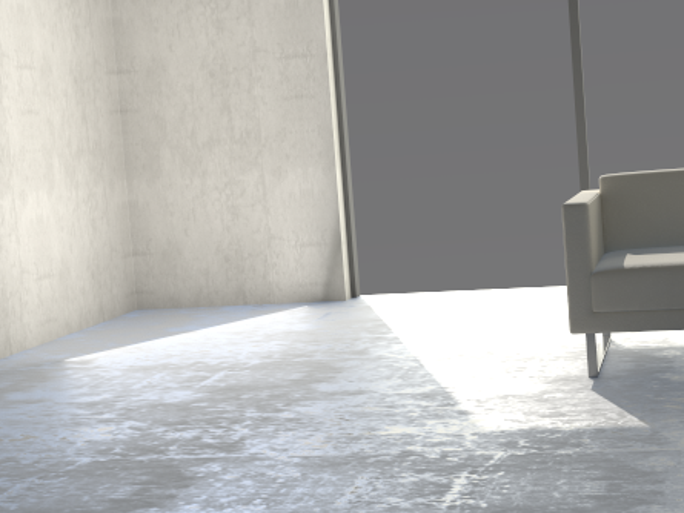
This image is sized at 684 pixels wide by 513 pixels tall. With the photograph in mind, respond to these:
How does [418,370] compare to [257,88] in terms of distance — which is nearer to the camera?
[418,370]

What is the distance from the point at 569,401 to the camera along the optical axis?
13.9ft

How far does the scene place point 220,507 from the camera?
3319 millimetres

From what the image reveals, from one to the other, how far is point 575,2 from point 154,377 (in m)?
3.09

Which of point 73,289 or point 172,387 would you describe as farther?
point 73,289

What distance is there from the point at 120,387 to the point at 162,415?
2.08 feet

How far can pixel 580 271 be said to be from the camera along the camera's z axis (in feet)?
14.9

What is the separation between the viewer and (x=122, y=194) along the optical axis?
7439 mm

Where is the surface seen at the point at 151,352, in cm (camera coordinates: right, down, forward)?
(-83, 42, 593)

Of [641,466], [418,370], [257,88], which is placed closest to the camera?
[641,466]

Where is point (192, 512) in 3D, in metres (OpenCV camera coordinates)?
(-0.36, 0.62, 3.30)

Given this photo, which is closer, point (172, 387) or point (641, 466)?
point (641, 466)

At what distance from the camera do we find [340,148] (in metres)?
7.28

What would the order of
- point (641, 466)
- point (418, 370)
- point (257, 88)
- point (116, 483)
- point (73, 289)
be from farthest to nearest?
point (257, 88)
point (73, 289)
point (418, 370)
point (116, 483)
point (641, 466)

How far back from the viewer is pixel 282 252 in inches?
288

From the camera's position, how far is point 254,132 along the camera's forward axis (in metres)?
7.28

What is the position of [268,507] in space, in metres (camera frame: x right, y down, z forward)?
(-0.18, 0.60, 3.28)

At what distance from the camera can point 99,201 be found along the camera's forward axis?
7.15m

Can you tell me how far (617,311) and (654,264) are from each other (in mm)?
195

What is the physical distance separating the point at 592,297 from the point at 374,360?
106 cm

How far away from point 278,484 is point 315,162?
3.87 m

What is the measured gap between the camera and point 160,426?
171 inches

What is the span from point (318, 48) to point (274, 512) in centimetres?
425
